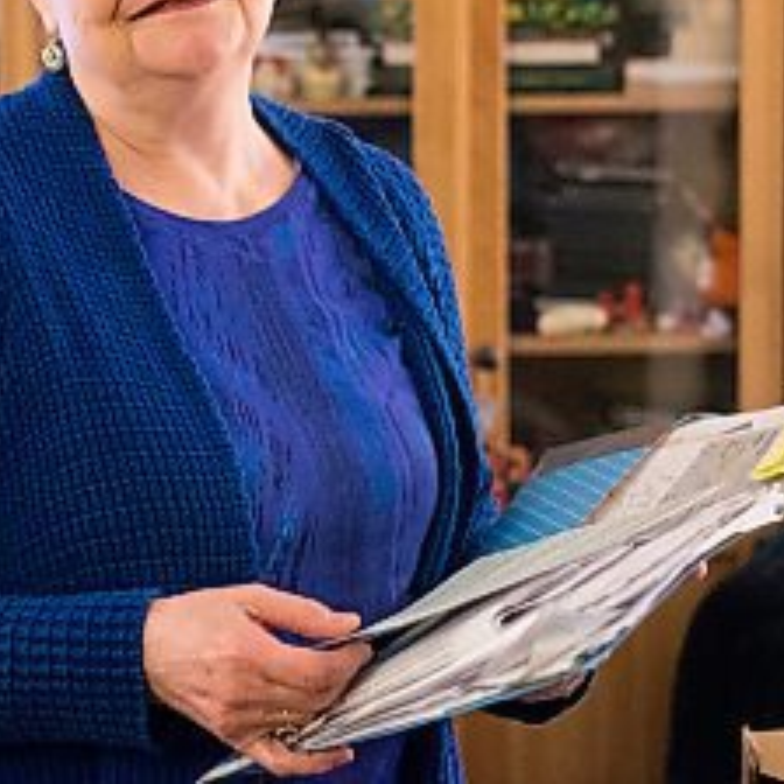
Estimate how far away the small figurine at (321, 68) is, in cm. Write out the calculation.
Edges: (322, 35), (327, 102)
Real size ≈ 8.9 cm
Apparent size = sqrt((327 - 322)^2 + (102 - 35)^2) = 67 px
Focal length ≈ 2670 px
Distance = focal length * real size / apparent size = 2670 * 8.9 / 67 = 354.7 cm
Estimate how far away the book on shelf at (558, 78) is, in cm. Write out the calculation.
Edges: (508, 81), (622, 76)
Real size ≈ 15.1 cm
Apparent size = sqrt((622 - 508)^2 + (81 - 76)^2) = 114 px
Distance = focal length * real size / apparent size = 2670 * 15.1 / 114 = 353.7 cm
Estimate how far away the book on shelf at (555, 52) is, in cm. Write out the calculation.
Edges: (505, 54), (604, 52)
Real size ≈ 13.1 cm
Apparent size = sqrt((604 - 505)^2 + (54 - 52)^2) = 99 px
Distance = focal length * real size / apparent size = 2670 * 13.1 / 99 = 353.3 cm
